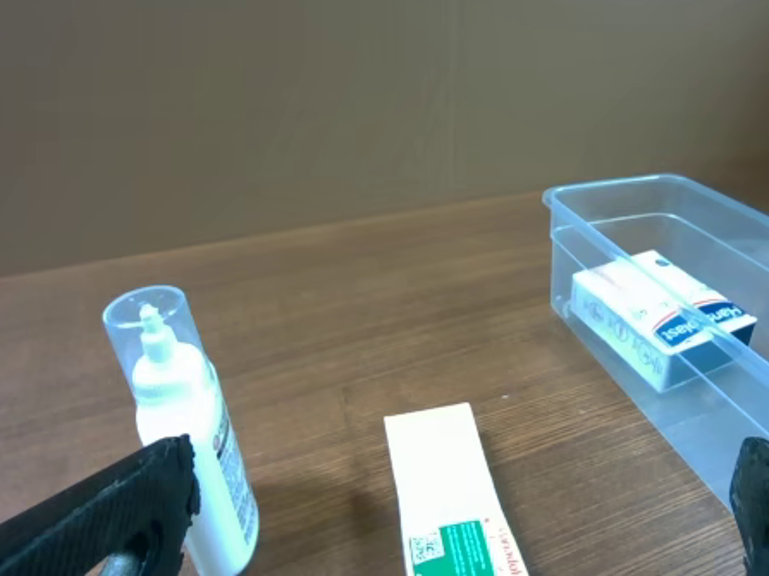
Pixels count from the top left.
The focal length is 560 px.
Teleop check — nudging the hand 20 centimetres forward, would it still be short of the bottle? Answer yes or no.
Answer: No.
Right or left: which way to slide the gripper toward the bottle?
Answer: Left.
